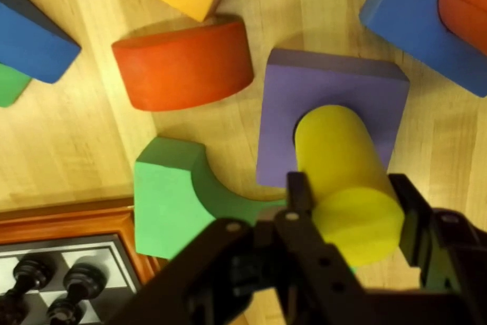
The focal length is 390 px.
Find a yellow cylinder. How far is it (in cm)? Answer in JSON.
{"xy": [359, 215], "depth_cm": 14.3}
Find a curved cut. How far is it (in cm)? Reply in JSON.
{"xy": [183, 198], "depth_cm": 24.6}
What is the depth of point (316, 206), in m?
0.143
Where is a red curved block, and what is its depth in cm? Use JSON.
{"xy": [185, 67], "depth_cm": 20.5}
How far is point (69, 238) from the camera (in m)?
0.296
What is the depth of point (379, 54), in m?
0.232
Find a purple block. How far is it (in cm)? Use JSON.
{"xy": [312, 80], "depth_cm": 20.2}
